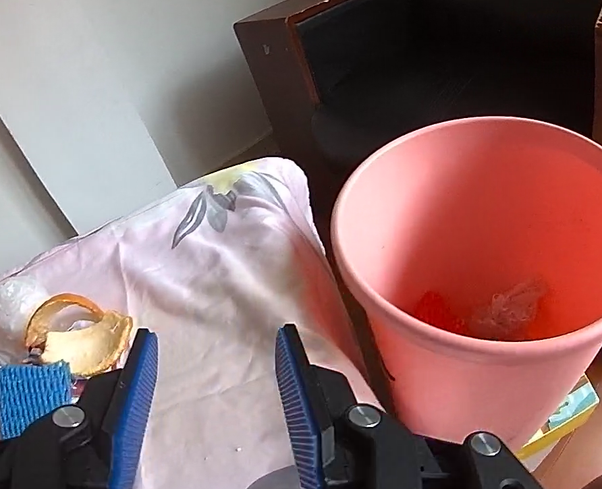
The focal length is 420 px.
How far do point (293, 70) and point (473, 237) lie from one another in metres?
0.56

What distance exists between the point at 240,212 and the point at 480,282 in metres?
0.25

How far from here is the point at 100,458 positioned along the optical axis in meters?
0.07

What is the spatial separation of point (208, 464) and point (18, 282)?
23.1cm

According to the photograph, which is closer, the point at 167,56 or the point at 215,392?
the point at 215,392

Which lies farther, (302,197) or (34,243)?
(34,243)

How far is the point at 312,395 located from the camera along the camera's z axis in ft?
0.30

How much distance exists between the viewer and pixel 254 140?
139.0cm

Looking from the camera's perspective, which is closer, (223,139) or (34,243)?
(34,243)

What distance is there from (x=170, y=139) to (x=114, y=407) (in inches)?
48.26

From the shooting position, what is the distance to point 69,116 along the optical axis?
76.6cm

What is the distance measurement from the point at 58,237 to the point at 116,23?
2.014 ft

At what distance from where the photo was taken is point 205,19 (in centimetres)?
110.4

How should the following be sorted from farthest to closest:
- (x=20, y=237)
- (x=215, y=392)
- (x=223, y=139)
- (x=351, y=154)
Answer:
1. (x=223, y=139)
2. (x=20, y=237)
3. (x=351, y=154)
4. (x=215, y=392)

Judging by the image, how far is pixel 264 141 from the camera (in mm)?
1400

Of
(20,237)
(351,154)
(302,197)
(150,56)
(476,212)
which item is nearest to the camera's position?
(476,212)

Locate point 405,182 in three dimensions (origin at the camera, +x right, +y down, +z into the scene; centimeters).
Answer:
(8.7, -5.0, 33.3)

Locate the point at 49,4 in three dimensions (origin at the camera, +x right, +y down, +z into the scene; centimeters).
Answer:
(-49.3, -50.4, 63.6)

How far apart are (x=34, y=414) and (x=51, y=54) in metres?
0.78

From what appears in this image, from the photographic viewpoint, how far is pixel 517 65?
2.440 feet

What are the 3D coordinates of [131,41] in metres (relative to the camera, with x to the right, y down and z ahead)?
(-0.452, -0.572, 0.991)

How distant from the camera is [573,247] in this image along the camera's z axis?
30.3 cm

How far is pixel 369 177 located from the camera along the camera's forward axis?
0.31 meters
